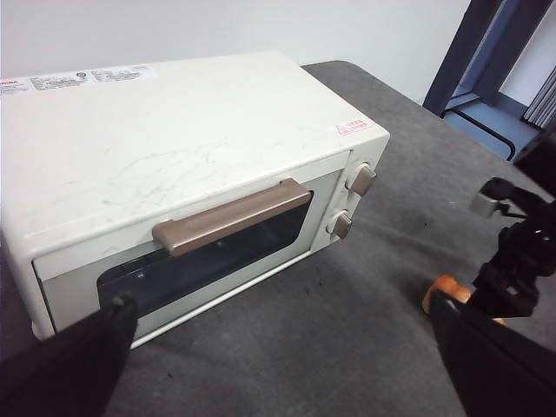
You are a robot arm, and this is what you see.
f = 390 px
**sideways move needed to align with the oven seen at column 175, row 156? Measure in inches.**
left 3.6 inches

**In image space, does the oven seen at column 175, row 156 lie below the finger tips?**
no

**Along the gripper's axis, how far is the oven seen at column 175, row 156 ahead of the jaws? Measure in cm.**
21.3 centimetres

